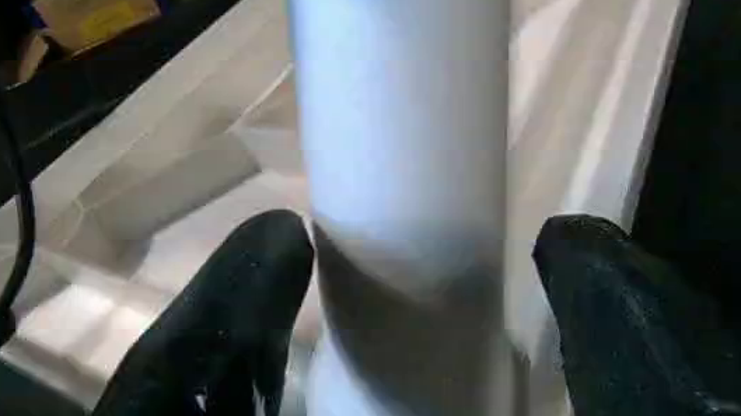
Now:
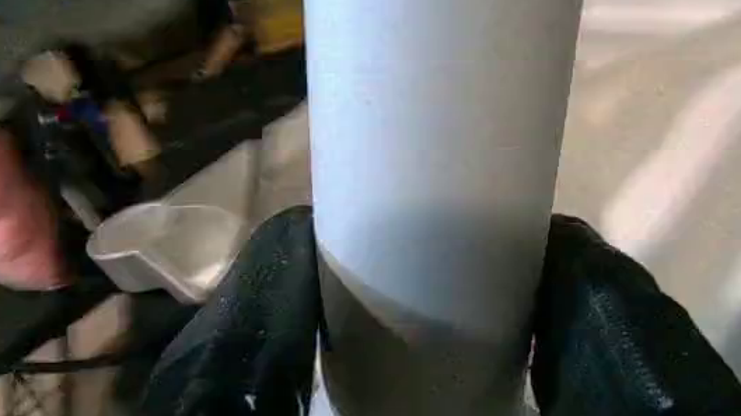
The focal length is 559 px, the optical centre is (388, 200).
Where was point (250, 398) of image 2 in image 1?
on the gripper
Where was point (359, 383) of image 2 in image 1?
on the gripper
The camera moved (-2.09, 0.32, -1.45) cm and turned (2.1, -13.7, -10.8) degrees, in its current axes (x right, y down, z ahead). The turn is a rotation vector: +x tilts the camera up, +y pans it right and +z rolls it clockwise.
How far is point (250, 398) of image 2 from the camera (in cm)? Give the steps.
In image 1: it moves with the camera, so can't triangulate
Depth ≈ 6.3 cm
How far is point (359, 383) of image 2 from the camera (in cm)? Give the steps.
In image 1: it moves with the camera, so can't triangulate
Depth ≈ 9.1 cm
